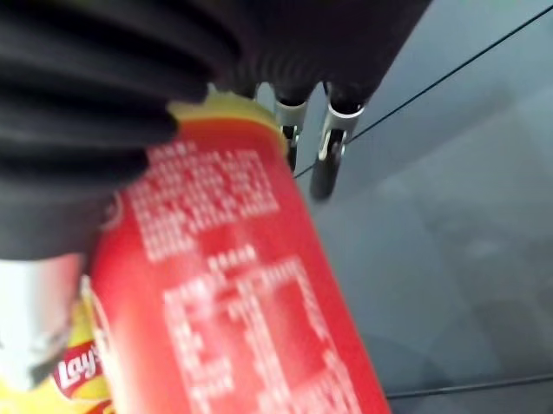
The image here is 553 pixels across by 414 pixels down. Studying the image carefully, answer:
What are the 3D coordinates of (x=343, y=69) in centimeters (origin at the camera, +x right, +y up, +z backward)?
(1.7, 3.5, -7.3)

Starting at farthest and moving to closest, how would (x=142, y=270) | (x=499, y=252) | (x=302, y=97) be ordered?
(x=499, y=252), (x=302, y=97), (x=142, y=270)

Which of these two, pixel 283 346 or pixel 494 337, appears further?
pixel 494 337

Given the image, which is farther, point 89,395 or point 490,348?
point 490,348

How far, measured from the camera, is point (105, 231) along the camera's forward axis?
0.062 m

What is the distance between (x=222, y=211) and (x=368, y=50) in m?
0.051

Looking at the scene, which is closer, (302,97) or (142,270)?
(142,270)

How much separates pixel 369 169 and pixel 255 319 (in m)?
0.184

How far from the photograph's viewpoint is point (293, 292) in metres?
0.067

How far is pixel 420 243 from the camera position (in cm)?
21.0

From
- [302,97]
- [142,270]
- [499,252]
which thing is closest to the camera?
[142,270]

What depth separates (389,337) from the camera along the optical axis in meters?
0.228

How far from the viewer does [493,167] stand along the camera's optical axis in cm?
18.7

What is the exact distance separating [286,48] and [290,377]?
0.075 meters

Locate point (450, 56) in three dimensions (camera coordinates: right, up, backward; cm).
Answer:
(11.4, 9.8, -19.0)

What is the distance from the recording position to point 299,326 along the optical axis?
0.213 feet

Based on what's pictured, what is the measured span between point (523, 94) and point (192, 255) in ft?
0.719

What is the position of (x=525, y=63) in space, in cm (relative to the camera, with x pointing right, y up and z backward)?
(14.9, 8.6, -17.4)

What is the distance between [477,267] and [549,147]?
3.37 inches

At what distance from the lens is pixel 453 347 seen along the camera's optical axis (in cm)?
20.9

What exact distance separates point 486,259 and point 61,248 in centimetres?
23.6

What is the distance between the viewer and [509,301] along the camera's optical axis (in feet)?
0.626

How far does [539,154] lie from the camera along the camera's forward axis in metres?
0.175
